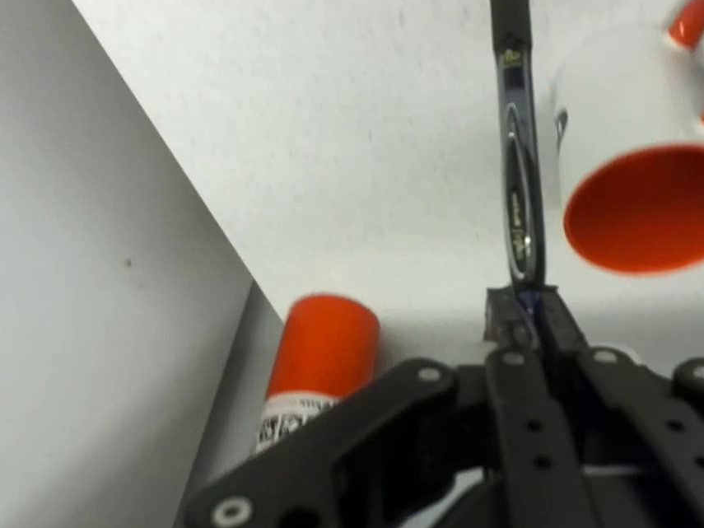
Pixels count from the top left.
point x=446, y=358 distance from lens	566 mm
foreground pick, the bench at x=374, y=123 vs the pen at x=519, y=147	the pen
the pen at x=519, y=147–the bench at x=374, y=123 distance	226 mm
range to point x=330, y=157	404 mm
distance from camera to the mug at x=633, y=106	258 mm
